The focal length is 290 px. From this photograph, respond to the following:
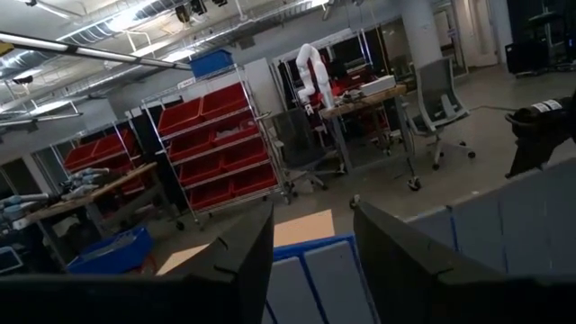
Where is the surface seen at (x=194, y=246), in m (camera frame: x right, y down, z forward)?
(-0.985, 0.845, 3.008)

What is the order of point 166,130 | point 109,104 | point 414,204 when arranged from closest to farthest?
point 414,204
point 166,130
point 109,104

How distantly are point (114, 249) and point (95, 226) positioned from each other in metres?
0.63

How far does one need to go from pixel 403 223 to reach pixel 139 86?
564.6 centimetres

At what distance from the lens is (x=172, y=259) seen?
3.958ft

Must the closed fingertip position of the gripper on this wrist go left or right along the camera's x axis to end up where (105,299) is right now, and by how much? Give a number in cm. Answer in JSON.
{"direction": "left", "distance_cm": 3.3}

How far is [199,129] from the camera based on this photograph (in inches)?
131.36

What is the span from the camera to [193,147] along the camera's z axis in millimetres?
3359

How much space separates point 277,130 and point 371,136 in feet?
3.75

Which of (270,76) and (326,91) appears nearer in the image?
(326,91)

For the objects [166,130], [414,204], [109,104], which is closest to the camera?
[414,204]

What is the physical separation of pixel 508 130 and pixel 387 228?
3981 millimetres

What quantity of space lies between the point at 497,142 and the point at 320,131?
6.222 feet

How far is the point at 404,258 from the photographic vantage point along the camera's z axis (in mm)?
69

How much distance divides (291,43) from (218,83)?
7.026 feet

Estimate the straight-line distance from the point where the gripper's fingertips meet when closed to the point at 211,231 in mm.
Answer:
3275

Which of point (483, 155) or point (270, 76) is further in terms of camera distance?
point (270, 76)

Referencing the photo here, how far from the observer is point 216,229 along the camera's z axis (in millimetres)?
3203

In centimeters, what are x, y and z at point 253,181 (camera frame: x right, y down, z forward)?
(-43.4, 19.9, 346.4)

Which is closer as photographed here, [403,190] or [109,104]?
[403,190]

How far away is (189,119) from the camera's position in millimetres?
3275

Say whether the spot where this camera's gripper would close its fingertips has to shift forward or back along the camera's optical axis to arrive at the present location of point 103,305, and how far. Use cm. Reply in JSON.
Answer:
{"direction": "back", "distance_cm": 7.4}

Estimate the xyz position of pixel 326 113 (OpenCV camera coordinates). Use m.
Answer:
(0.319, -0.445, 2.557)

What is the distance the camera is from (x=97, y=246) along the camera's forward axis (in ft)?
8.38

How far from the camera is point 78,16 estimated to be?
3404 millimetres

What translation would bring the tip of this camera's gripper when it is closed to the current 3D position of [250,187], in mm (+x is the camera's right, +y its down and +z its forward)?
(-472, 252, 3324)

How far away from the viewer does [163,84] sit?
4.93 meters
